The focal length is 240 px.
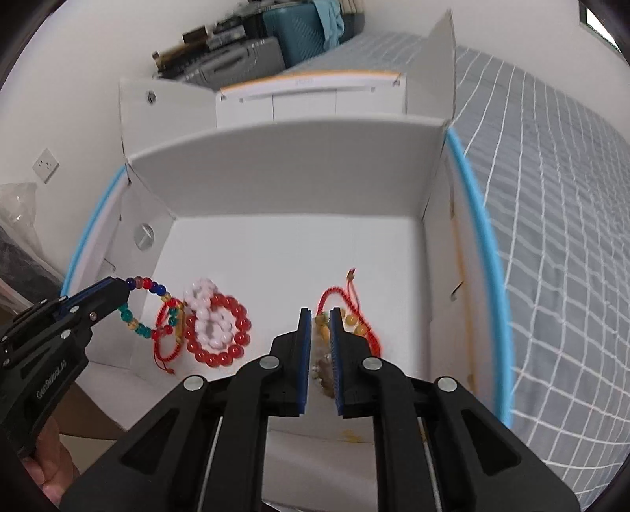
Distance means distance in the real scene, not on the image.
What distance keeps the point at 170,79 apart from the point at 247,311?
74.4 centimetres

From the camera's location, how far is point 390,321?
201 millimetres

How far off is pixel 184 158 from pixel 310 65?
0.690m

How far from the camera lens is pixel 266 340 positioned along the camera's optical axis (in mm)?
207

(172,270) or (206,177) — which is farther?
(172,270)

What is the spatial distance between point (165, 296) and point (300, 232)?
5.98 inches

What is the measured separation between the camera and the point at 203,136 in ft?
0.596

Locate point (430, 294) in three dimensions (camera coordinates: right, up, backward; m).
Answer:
(0.099, -0.034, -0.203)

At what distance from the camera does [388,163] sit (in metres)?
0.191

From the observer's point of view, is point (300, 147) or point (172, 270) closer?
point (300, 147)

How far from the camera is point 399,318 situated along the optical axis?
0.201 m

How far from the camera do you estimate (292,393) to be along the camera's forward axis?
0.068 meters

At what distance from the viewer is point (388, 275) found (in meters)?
0.222

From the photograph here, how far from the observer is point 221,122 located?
1.249 ft

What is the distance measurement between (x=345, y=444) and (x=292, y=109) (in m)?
0.457

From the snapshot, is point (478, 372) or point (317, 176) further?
point (317, 176)

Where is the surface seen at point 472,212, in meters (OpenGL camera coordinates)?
(0.083, 0.025, -0.113)

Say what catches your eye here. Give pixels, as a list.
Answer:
- red round-bead bracelet (236, 335)
- red cord bracelet (167, 347)
- white bead bracelet (209, 311)
